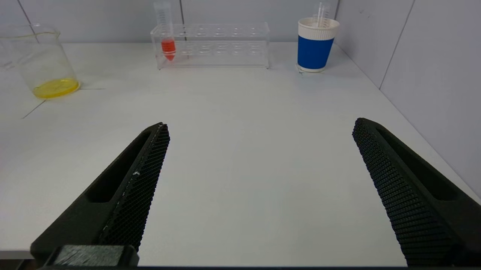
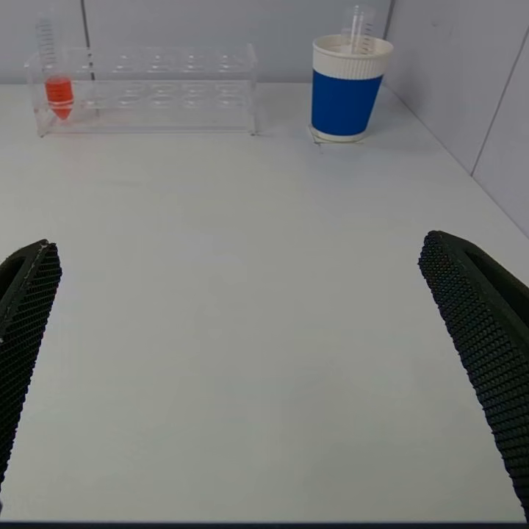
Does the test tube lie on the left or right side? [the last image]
right

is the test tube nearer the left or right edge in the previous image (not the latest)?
left

